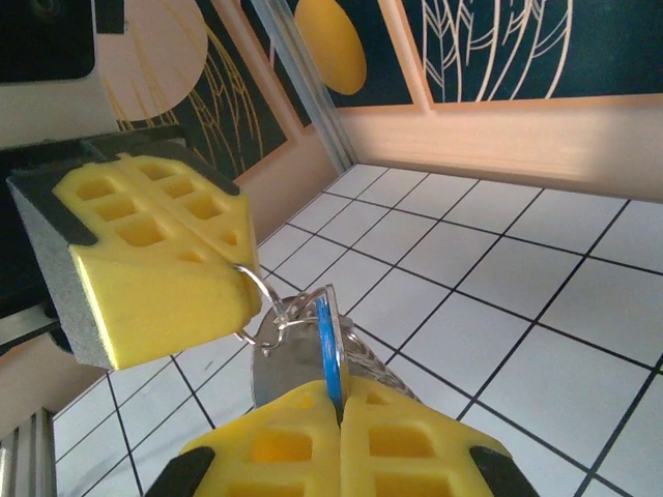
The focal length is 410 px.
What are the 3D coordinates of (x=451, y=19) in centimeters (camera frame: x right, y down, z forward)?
(14.9, -29.0, 50.4)

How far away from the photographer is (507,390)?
36.0cm

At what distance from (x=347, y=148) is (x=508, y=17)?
447 millimetres

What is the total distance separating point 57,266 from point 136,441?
51.4cm

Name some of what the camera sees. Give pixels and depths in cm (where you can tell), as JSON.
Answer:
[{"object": "wire rings", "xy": [274, 298]}, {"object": "key", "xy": [330, 342], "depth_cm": 8.2}]

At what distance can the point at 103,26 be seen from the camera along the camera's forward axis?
0.430ft

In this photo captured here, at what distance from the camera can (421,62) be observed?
585mm

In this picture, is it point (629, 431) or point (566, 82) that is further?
point (566, 82)

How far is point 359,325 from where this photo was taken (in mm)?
500

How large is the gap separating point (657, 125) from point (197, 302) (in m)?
0.503

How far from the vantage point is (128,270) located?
9.1 cm

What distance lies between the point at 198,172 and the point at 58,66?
5.5cm

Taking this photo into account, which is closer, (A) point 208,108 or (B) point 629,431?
(B) point 629,431

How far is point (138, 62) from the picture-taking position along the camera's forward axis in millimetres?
640

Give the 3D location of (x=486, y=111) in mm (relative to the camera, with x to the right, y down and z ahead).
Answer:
(213, -194, 557)

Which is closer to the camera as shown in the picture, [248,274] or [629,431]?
[248,274]

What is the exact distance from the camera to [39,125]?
0.130m

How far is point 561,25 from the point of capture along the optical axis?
41.7 centimetres
